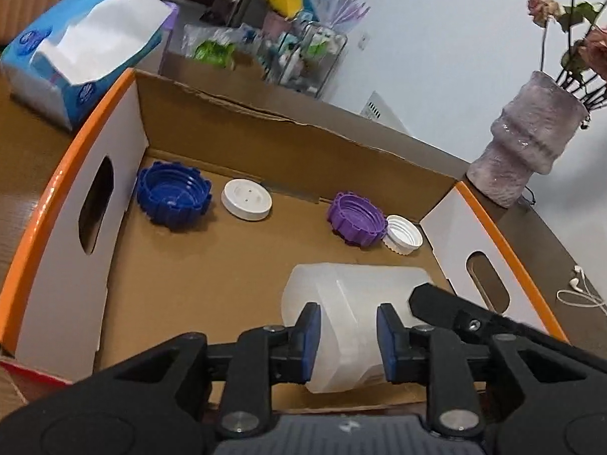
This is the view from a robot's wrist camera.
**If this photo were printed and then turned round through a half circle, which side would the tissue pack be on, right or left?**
right

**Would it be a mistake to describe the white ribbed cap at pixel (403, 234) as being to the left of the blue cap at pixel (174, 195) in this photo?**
yes

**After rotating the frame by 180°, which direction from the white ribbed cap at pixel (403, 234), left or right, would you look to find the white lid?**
right

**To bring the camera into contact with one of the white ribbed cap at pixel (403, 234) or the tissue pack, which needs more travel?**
the white ribbed cap

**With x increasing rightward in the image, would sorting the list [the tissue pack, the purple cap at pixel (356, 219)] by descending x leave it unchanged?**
no

